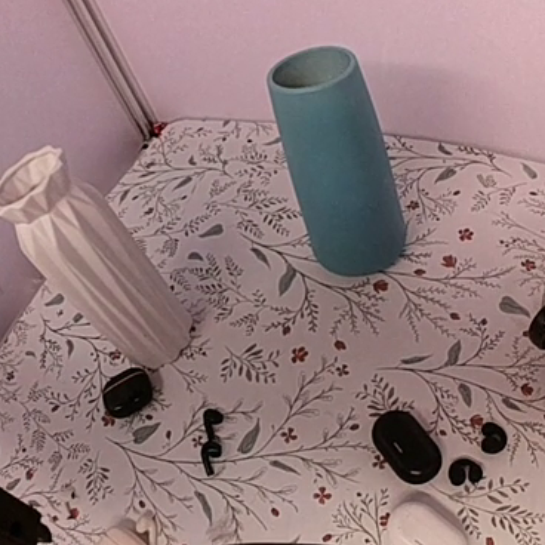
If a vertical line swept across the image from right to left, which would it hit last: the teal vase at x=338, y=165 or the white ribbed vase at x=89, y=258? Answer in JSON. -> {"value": "the white ribbed vase"}
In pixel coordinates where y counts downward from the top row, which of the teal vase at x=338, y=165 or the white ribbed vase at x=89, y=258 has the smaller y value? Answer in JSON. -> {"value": "the teal vase"}
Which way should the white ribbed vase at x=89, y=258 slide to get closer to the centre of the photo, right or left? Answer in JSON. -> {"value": "right"}
